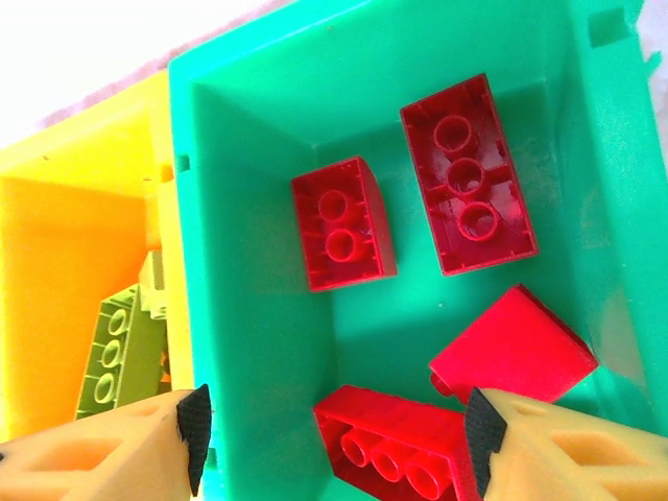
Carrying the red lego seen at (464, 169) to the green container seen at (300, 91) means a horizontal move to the left in the frame.
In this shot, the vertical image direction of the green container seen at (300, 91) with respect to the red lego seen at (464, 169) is up.
